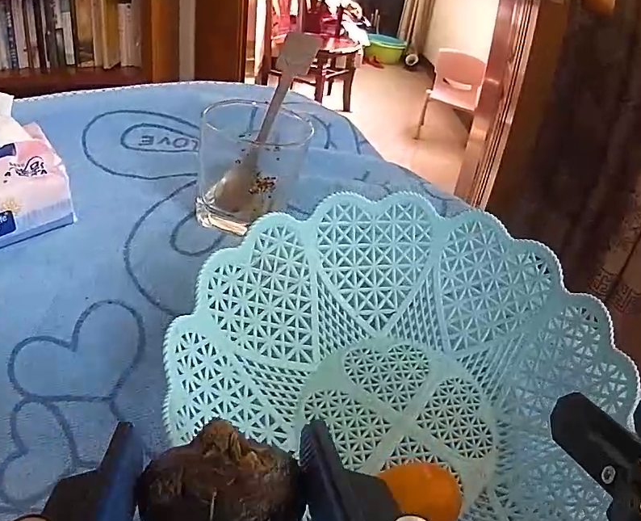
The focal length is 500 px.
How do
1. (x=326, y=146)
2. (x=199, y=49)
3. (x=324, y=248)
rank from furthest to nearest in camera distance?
(x=199, y=49) > (x=326, y=146) > (x=324, y=248)

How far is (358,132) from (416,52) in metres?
4.273

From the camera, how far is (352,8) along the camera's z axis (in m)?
3.133

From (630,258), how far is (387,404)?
741mm

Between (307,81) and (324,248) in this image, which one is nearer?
(324,248)

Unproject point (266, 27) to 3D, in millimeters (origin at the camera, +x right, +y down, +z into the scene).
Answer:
(-248, -1291, 2525)

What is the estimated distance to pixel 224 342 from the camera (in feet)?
0.710

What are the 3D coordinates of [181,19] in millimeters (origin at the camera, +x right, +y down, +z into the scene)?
(-346, -663, 1203)

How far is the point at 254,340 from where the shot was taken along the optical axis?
0.760 feet

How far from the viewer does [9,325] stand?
229 mm

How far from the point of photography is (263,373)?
228mm

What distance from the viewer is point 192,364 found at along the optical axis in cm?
19.3

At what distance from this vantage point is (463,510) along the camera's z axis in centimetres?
20.1

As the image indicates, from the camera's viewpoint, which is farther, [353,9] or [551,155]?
[353,9]

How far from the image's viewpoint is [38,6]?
100.7 cm

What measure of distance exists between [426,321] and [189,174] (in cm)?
21.6

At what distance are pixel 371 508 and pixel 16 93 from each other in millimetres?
1388

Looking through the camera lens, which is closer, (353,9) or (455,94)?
(455,94)

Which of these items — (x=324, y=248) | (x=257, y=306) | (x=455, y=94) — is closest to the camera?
(x=257, y=306)

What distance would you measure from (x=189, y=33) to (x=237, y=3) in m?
0.160

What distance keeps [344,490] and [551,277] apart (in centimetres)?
20.3

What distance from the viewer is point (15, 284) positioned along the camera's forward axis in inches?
9.94

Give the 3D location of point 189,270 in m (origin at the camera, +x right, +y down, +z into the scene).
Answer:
(-0.077, 0.005, 0.286)
